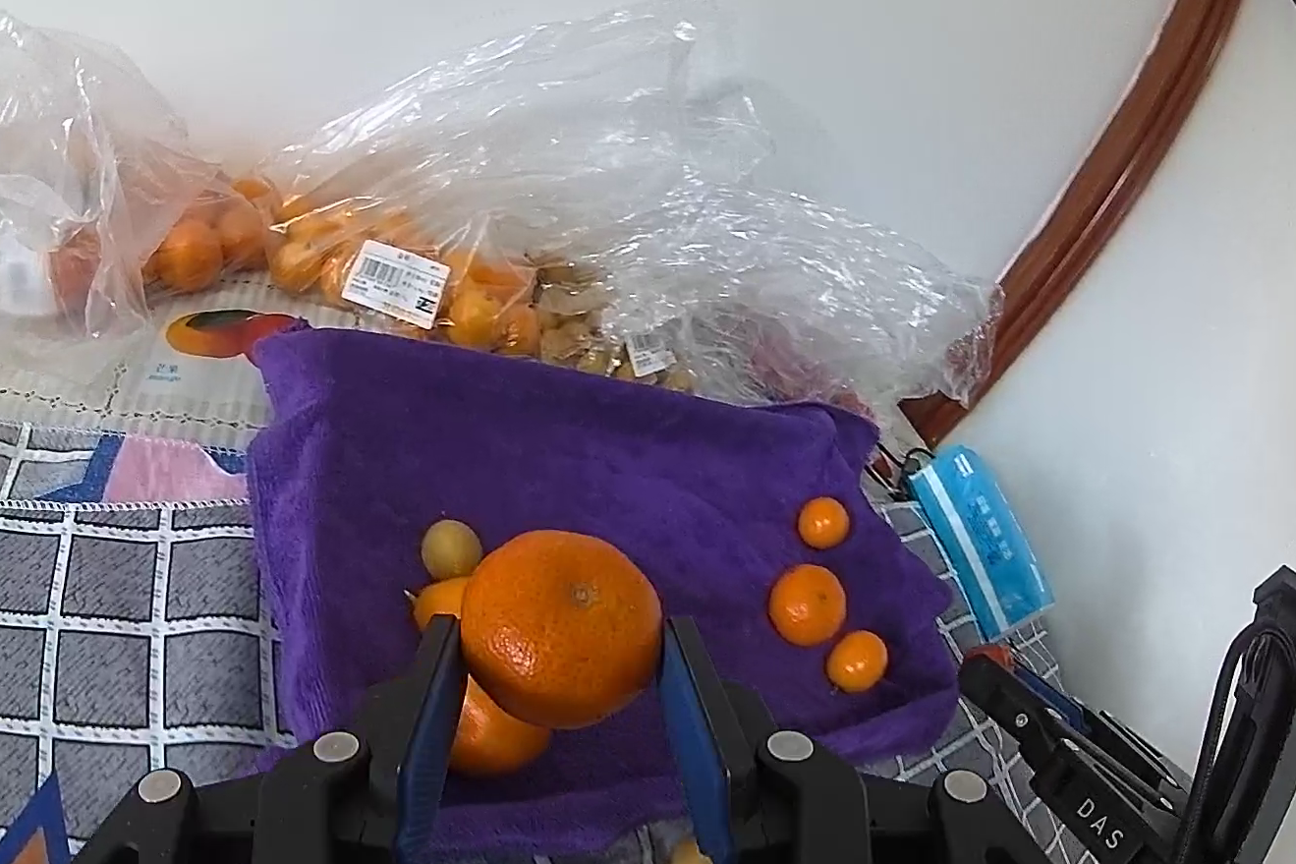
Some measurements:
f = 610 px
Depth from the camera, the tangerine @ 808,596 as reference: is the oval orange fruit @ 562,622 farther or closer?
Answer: closer
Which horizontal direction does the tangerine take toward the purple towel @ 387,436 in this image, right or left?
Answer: left
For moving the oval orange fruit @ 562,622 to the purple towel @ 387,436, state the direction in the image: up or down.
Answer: up
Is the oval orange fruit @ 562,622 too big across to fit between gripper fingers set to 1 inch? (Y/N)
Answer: Y.
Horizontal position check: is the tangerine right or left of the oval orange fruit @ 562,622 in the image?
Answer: right
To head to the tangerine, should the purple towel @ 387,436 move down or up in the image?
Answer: down
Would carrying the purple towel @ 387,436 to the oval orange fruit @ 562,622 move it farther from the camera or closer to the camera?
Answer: closer
